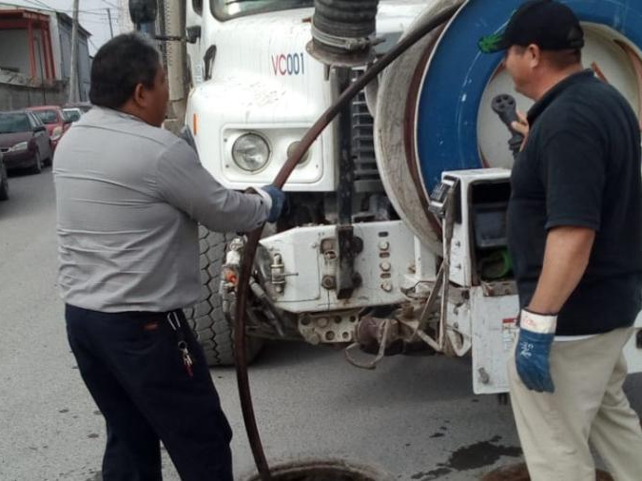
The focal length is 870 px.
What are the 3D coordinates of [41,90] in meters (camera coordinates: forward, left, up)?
(40.07, 13.03, 6.98)

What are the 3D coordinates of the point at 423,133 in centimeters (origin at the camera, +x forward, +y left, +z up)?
(351, -41, 43)

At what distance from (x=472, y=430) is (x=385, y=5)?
2.25 metres

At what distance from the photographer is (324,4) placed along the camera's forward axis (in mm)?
3363

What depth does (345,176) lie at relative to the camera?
3845mm

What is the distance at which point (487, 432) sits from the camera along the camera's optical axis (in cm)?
437

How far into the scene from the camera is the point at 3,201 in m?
15.3

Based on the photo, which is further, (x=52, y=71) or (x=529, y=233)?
(x=52, y=71)

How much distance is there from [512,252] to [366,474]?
5.09 ft

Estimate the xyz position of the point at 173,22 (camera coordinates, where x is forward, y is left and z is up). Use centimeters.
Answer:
(601, 103, 152)

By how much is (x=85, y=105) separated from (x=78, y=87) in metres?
19.6

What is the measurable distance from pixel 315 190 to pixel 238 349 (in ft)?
2.86

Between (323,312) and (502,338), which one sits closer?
(502,338)

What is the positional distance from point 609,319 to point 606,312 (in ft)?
0.08

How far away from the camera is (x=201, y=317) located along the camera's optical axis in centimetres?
494

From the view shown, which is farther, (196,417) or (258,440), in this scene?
(258,440)

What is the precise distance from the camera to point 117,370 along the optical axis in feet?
9.48

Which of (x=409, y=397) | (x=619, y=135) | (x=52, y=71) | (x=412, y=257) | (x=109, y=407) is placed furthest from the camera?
(x=52, y=71)

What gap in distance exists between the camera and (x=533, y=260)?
269cm

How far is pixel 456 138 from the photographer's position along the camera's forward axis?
3.53 metres

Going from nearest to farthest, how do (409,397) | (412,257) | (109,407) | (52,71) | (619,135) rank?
(619,135), (109,407), (412,257), (409,397), (52,71)

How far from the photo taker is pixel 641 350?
3493 millimetres

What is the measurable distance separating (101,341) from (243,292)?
0.75 m
